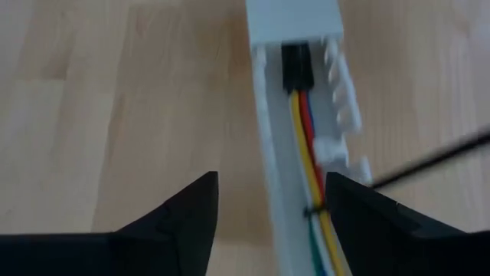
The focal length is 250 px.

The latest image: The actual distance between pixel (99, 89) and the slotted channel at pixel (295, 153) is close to 15.4 centimeters.
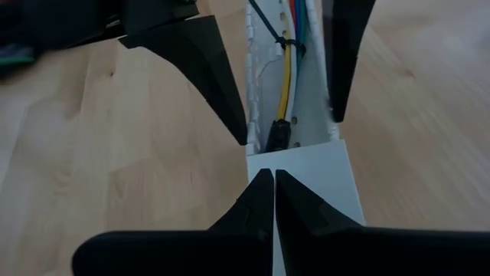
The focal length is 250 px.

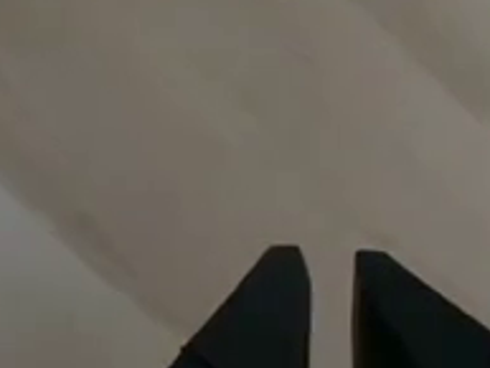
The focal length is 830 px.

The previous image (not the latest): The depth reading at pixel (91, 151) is 24.1 centimeters.
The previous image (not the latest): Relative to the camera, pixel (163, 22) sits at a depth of 10.3 centimeters.
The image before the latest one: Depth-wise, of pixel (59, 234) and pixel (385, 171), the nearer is pixel (385, 171).
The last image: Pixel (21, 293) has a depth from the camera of 17.4 centimeters.
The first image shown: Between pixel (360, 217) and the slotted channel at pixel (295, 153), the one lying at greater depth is the slotted channel at pixel (295, 153).
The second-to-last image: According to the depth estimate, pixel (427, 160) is 15.1 centimeters from the camera.
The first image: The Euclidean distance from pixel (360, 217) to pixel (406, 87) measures 13.6 centimeters.
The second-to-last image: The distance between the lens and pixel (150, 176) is 20.6 centimeters.
